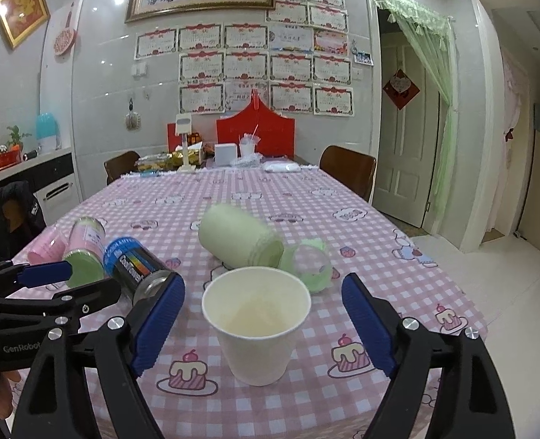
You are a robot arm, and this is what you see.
The distance from the camera to the paper cup seen at [255, 322] is nineteen centimetres.
The real-world distance between the spot at pixel [385, 298] and the paper cup seen at [255, 322] is approximately eighteen centimetres.
Comparing how far the spot at pixel [227, 309] and the spot at pixel [144, 236] are from the camera, the nearer is the spot at pixel [227, 309].
Measured point to point, the spot at pixel [227, 309] and the spot at pixel [209, 168] are eighty-two centimetres apart.
Seen from the camera, the spot at pixel [447, 141] lies at a depth of one hundred fifty-four centimetres.
The spot at pixel [118, 324] and the spot at pixel [209, 168] differ in depth, and the closer of them is the spot at pixel [118, 324].
